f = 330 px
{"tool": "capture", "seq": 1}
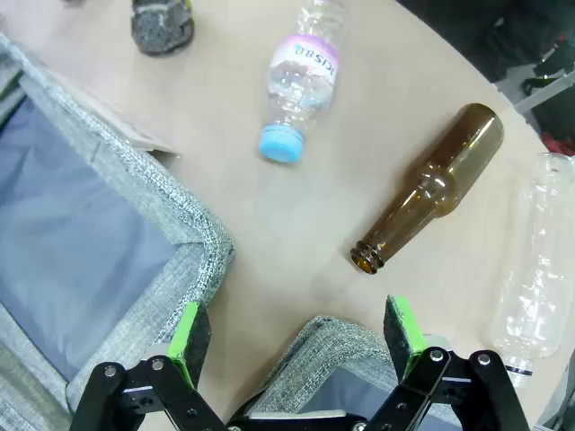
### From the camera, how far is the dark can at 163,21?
217mm.

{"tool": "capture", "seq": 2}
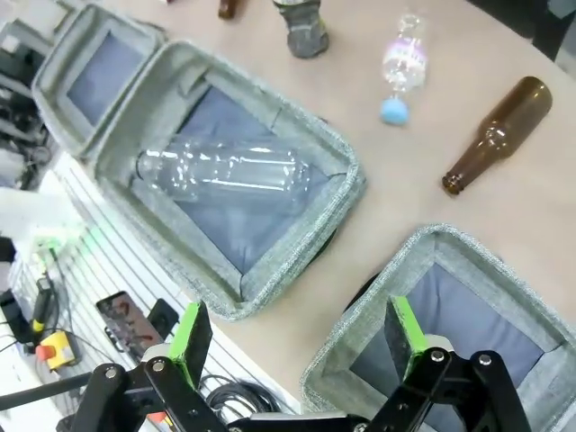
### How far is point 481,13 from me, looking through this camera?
355mm.

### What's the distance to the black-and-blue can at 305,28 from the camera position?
350mm.

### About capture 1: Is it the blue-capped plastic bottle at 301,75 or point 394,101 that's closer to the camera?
The blue-capped plastic bottle at 301,75.

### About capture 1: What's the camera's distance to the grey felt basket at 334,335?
228mm.

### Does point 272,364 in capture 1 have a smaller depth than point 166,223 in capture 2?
Yes.

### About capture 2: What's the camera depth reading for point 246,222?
405mm.

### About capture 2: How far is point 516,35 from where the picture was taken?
339mm.

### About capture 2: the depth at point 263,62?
429mm.

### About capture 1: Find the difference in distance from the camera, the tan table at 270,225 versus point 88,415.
192mm.

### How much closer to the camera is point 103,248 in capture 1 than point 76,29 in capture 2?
239mm.

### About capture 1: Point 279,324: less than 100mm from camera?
No.

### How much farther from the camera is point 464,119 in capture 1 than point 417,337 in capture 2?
145mm.

